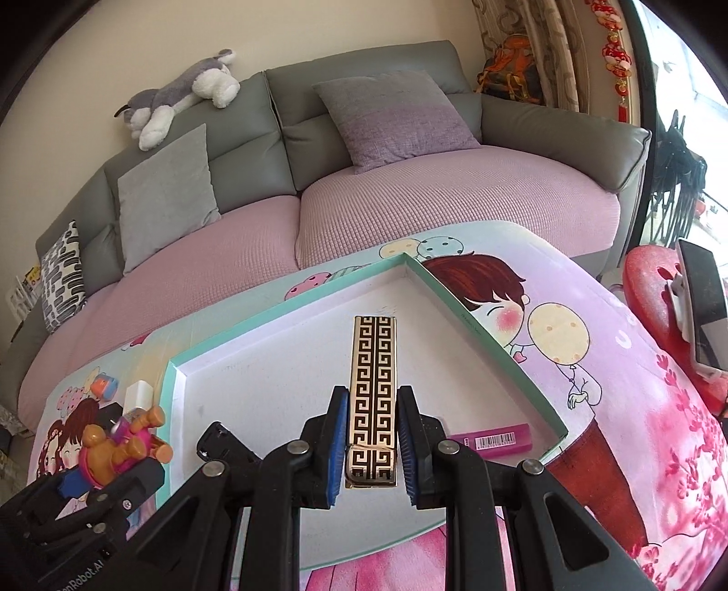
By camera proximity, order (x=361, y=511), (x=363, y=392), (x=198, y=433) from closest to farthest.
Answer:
(x=363, y=392) → (x=361, y=511) → (x=198, y=433)

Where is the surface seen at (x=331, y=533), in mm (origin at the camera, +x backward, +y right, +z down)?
(-143, -25, 139)

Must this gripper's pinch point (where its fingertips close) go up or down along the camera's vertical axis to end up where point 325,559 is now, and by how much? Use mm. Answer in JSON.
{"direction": "down", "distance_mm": 117}

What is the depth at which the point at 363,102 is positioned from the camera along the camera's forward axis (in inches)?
25.07

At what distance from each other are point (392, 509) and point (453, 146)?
2.855 feet

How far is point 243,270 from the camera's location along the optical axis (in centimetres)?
44.9

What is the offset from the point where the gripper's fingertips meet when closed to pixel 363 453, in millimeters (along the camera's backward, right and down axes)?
(34, -3, 12)

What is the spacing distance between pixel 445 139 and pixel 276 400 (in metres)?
0.815

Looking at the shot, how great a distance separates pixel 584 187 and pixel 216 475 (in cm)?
77.0

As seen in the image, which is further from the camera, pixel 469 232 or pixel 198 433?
pixel 469 232

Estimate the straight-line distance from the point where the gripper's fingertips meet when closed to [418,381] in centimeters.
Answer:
9.0

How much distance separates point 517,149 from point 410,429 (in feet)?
3.183

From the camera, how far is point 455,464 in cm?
7.0

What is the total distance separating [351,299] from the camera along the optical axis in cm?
29.5

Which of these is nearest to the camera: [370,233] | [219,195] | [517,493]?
[517,493]

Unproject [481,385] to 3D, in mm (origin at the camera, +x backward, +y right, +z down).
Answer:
(-194, 84, 48)

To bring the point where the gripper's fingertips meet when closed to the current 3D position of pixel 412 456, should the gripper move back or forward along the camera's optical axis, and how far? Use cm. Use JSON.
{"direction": "back", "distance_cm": 5.2}

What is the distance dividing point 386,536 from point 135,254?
96.9 centimetres

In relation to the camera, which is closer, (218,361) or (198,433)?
(198,433)

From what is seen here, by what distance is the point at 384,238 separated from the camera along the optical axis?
435 mm

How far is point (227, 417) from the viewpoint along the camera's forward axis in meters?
0.224

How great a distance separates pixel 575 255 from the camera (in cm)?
49.8

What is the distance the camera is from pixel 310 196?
2.319 feet

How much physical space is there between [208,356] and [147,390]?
0.108 m

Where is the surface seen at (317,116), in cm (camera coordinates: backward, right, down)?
(-75.7, -17.4, -69.8)

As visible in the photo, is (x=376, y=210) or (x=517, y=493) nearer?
(x=517, y=493)

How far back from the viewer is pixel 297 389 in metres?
0.231
